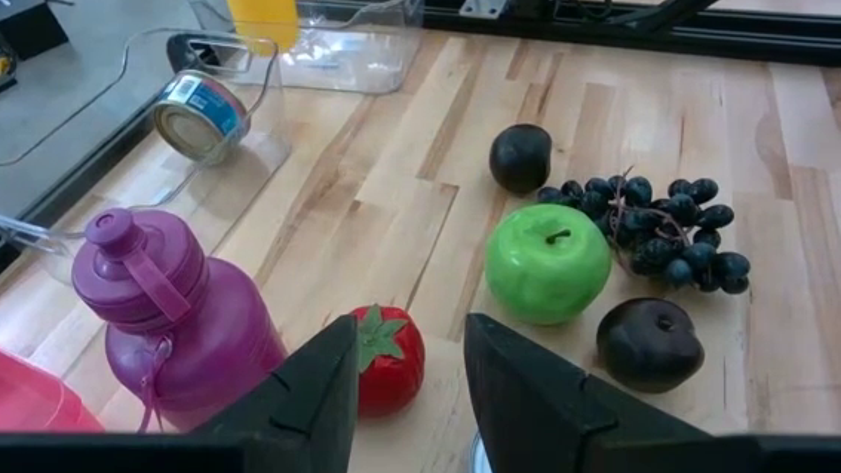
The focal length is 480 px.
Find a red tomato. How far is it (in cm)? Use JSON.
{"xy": [384, 361], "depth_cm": 27.4}
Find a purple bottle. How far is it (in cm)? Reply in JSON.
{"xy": [175, 325], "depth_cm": 18.5}
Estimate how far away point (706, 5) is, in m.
0.50
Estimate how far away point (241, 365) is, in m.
0.21
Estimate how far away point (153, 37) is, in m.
2.69
